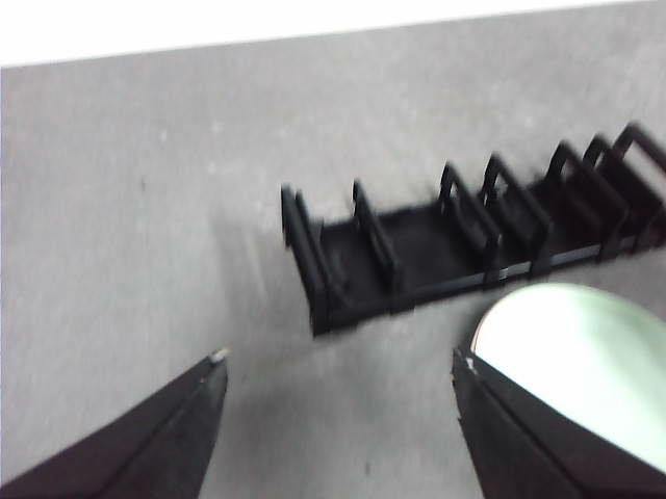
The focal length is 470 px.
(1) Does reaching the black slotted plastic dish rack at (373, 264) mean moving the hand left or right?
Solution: Right, no doubt.
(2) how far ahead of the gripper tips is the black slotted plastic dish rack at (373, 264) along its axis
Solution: The black slotted plastic dish rack at (373, 264) is 13.0 in ahead.
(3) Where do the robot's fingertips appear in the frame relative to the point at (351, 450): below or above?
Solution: In the frame, the robot's fingertips are above the point at (351, 450).
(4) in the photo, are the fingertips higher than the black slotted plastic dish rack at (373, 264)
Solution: No.
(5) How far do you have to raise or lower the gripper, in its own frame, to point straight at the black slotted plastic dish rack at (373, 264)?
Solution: The TCP, moving up or down in gripper coordinates to center on the black slotted plastic dish rack at (373, 264), needs to go 4.2 in down.
